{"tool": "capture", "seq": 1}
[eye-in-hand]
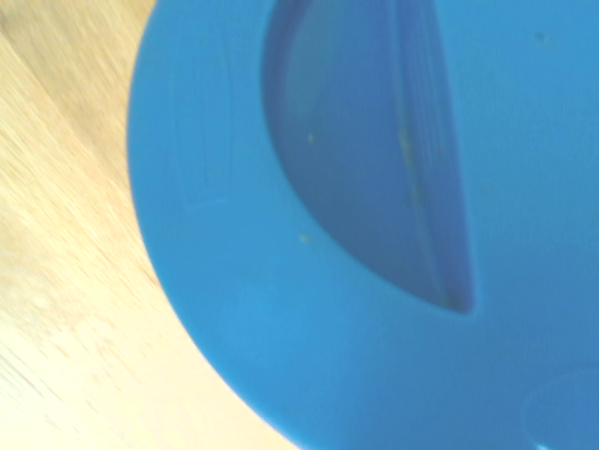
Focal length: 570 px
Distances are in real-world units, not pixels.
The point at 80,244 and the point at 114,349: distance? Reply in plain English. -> That's roughly 83mm.
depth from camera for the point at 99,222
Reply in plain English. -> Looks like 329mm.
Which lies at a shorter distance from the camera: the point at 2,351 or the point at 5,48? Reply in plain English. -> The point at 5,48, I think.
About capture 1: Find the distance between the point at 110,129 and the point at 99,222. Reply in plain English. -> I get 59mm.
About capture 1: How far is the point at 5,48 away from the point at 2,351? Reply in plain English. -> ~191mm
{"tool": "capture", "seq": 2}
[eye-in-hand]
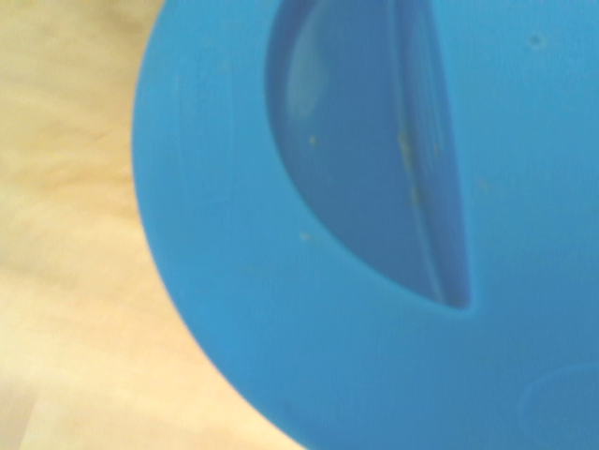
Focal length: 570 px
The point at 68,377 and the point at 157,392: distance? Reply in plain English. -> Best guess: 55mm.
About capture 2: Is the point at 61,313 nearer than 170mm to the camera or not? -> no
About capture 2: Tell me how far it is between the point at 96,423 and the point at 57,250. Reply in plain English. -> I get 110mm.
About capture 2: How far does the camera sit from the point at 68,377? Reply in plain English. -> I'd say 355mm.
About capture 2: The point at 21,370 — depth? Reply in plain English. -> 354mm or so.
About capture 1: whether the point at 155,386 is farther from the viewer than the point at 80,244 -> yes
